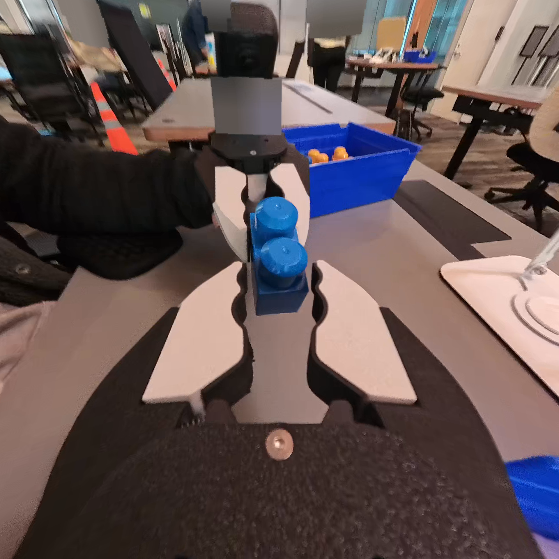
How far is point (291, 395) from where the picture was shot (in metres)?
0.217

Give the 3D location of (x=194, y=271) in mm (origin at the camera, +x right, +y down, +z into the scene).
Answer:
(-119, -12, 330)

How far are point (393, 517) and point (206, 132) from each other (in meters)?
0.787

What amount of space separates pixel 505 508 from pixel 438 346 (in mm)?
250

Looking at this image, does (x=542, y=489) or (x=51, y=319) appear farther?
(x=51, y=319)

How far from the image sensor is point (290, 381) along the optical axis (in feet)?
0.738

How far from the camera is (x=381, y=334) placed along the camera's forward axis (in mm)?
81

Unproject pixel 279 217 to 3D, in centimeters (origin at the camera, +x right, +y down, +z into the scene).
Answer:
(0.0, -3.4, 12.8)

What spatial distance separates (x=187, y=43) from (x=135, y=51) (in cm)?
344.8

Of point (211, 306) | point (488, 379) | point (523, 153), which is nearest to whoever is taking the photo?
point (211, 306)

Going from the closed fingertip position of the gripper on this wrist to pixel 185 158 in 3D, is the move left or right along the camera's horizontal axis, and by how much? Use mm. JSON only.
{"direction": "left", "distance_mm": 119}

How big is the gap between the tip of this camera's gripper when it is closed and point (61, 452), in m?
0.114

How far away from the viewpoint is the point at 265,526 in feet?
0.129

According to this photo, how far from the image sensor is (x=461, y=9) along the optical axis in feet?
13.312

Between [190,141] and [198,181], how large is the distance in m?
0.497

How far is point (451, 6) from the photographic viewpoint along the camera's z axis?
4.094 metres

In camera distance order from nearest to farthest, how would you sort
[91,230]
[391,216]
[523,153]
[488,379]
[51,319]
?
[488,379]
[51,319]
[91,230]
[391,216]
[523,153]

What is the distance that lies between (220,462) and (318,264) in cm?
9.2

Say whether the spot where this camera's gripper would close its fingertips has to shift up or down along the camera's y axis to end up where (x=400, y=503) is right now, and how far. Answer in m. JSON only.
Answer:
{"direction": "down", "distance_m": 0.048}

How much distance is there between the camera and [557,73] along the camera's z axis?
3.243 meters

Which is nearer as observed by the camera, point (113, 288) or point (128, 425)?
point (128, 425)

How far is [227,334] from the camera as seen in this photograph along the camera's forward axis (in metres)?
0.081

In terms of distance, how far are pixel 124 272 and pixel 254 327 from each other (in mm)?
193

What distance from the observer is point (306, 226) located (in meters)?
0.187

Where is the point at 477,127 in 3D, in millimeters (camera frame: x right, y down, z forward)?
(1594, -1223, 1893)

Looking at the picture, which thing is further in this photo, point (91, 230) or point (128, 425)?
point (91, 230)

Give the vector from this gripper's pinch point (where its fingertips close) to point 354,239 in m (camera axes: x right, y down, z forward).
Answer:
(0.125, -0.059, 0.250)
